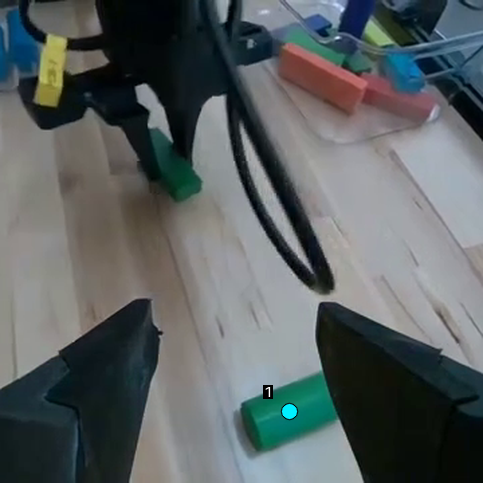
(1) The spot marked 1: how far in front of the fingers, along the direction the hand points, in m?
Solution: 0.105
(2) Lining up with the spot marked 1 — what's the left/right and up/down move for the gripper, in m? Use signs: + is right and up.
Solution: [+0.042, -0.123]
